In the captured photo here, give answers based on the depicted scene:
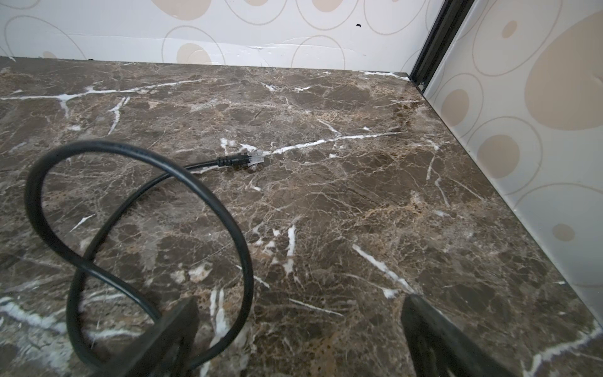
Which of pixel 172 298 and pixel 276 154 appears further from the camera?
pixel 276 154

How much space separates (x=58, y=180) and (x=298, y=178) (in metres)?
0.222

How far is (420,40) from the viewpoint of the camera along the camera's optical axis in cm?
38.3

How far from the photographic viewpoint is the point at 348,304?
154mm

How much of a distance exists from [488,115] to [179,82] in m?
0.452

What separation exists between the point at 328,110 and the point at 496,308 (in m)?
0.257

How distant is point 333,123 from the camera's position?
28.0 cm

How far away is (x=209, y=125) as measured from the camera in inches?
10.03

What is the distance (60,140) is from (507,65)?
21.47 inches

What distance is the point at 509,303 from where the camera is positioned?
0.542 feet

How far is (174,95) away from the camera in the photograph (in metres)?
0.283

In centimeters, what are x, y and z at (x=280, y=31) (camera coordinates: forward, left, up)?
(35.7, 3.6, 24.6)

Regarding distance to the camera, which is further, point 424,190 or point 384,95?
point 384,95

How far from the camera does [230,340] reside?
125 millimetres

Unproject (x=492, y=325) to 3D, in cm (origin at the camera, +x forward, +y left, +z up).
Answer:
(15.5, -14.0, -9.6)

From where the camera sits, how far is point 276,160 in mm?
232

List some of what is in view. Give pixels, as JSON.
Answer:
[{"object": "black cable", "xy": [137, 153]}]

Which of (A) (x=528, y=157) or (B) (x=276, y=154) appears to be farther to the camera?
(A) (x=528, y=157)
